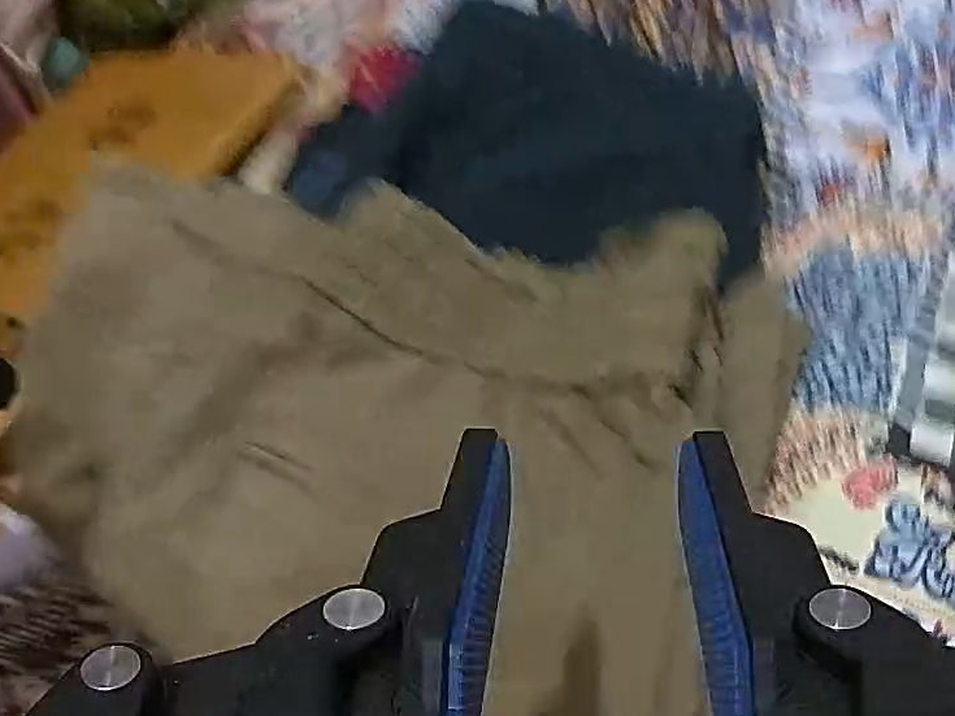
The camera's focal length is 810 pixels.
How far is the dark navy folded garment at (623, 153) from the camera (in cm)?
40.7
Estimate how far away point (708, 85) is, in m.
0.397
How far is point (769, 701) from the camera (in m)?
0.067
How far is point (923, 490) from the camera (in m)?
0.220
